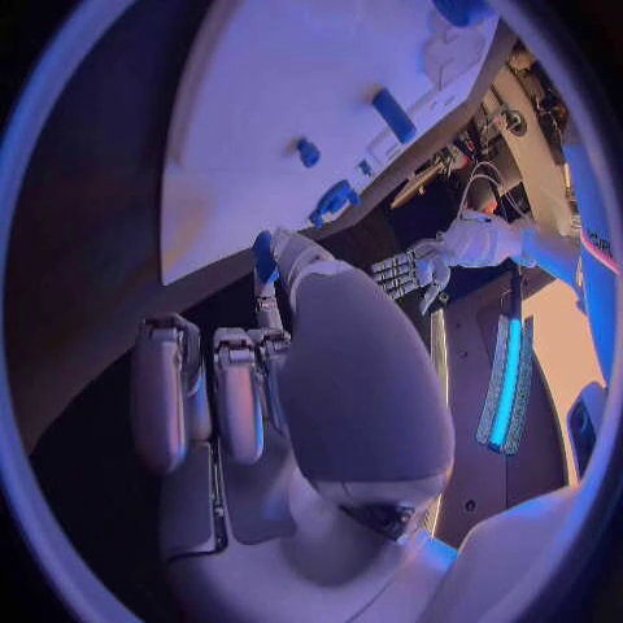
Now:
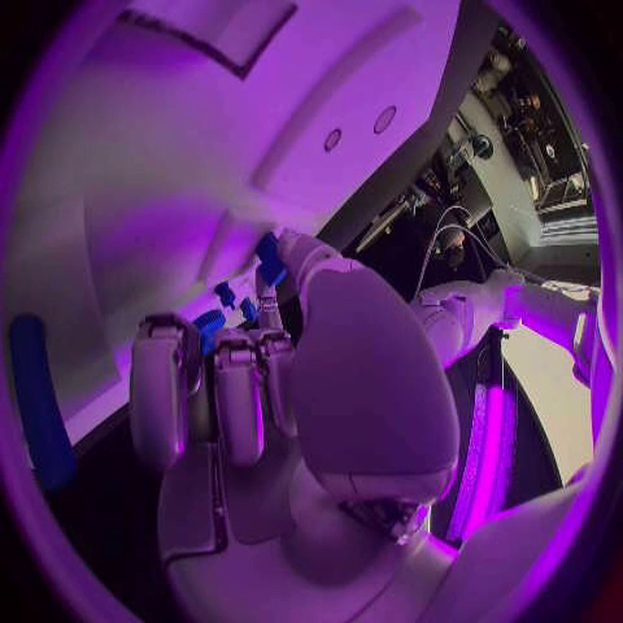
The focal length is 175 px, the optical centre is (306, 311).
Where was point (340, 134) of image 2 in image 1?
[434, 103]
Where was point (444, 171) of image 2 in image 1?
[477, 135]
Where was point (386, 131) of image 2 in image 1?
[447, 105]
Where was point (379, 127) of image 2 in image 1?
[446, 103]
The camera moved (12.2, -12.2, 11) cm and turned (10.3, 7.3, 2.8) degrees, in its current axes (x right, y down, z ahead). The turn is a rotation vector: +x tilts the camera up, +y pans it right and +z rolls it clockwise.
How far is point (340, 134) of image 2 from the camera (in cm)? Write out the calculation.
Same point in image 1: (434, 103)
Lens distortion: too large to triangulate
Depth by eye ≈ 8.1 cm
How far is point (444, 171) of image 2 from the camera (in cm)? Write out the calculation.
Same point in image 1: (477, 135)
Lens distortion: too large to triangulate
Depth by eye ≈ 34.4 cm
